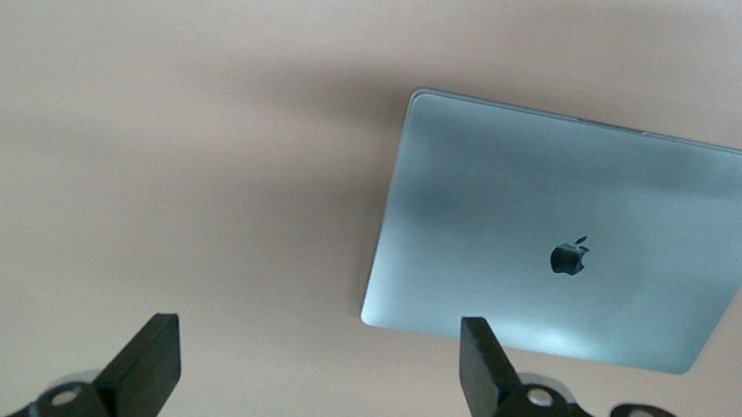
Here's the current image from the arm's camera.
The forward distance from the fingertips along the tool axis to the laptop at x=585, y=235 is 21.3cm.
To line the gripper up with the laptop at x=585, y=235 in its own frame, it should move 19.6cm to the right and 2.8cm down.
